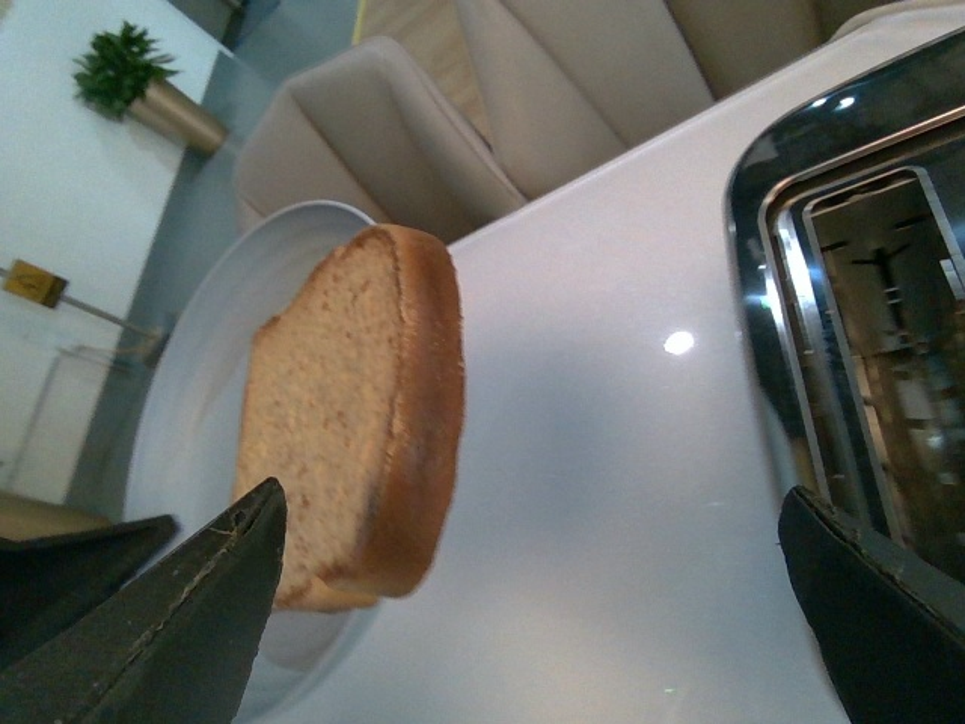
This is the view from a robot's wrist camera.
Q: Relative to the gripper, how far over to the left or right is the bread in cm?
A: 4.3 centimetres left
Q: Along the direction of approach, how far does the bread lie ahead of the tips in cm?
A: 6.0 centimetres
